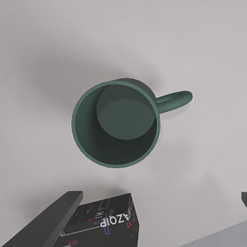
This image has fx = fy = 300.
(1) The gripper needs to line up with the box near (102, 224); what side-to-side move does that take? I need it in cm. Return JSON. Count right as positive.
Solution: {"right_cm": -6.4}
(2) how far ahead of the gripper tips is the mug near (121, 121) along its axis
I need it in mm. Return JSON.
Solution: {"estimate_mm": 211}
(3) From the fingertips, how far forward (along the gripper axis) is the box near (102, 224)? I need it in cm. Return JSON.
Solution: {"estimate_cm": 16.8}
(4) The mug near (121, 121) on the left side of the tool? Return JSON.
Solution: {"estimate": true}
